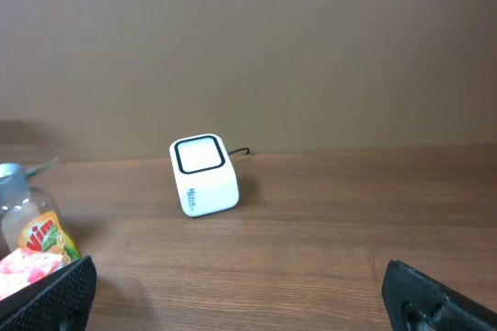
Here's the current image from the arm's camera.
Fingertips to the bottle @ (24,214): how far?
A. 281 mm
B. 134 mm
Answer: A. 281 mm
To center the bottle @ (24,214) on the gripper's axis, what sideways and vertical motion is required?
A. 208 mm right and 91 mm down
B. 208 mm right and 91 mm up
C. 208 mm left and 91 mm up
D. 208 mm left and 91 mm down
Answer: D. 208 mm left and 91 mm down
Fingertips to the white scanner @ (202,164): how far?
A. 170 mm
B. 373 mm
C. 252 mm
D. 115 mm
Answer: B. 373 mm
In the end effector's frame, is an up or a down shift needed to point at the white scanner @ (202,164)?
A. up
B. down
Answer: B. down
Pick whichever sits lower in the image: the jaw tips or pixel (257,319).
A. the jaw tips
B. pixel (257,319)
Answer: B. pixel (257,319)
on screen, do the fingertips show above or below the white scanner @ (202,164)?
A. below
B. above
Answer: A. below
